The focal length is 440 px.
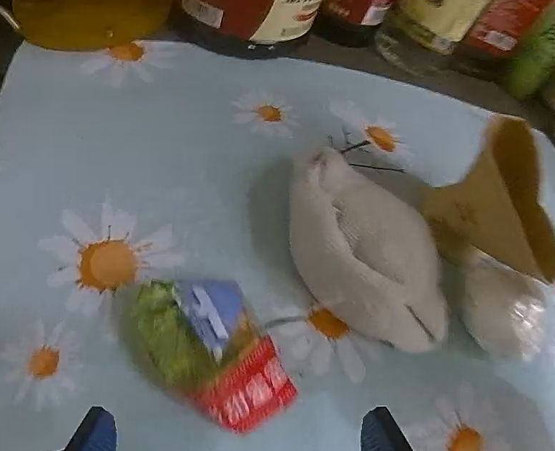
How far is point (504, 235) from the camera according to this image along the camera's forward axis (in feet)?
0.611

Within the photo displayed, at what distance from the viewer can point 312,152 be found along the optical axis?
25.9 cm

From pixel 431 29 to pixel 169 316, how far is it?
277 mm

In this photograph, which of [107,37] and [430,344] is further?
[107,37]

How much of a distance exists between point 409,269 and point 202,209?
0.102 m

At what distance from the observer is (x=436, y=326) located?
0.196m

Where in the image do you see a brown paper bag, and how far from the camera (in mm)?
[503,204], 182 mm

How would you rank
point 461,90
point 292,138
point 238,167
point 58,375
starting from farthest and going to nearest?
point 461,90
point 292,138
point 238,167
point 58,375

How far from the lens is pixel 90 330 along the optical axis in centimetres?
17.0

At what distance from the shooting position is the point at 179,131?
239mm

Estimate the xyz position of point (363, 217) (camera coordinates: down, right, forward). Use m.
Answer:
(-0.004, 0.036, 0.186)

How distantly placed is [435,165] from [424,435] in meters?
0.176

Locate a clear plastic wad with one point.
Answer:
[503,308]

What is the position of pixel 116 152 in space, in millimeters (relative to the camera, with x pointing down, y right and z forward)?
(-41, -83, 221)

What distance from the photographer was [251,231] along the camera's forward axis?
21.9 cm

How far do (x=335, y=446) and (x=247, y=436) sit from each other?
4.0 centimetres

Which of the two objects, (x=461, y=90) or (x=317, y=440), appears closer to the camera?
(x=317, y=440)

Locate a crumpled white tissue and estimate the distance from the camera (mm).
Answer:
[363, 262], 177 mm

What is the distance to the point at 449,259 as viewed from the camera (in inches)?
9.41

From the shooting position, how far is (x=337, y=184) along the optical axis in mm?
199
